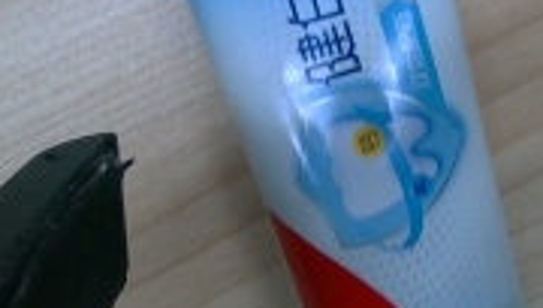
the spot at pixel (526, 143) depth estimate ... 5.4 inches
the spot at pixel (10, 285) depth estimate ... 2.7 inches
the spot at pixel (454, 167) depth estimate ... 4.5 inches
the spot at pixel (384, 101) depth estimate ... 4.4 inches
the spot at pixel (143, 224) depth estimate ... 5.8 inches
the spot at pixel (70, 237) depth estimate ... 3.1 inches
